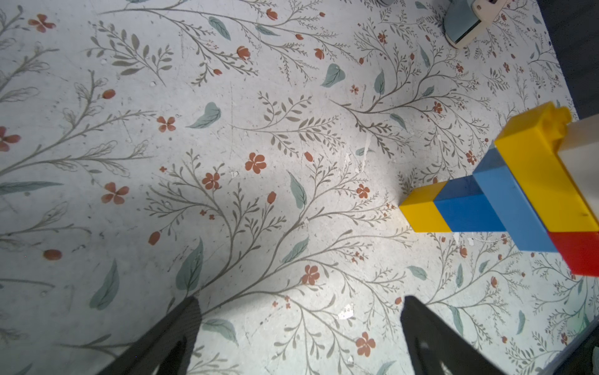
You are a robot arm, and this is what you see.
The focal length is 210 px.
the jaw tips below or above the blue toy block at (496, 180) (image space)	below
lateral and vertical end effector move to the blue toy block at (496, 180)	12.8 centimeters right, then 3.0 centimeters up
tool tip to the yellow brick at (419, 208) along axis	10.7 centimeters
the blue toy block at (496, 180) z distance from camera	13.7 centimeters
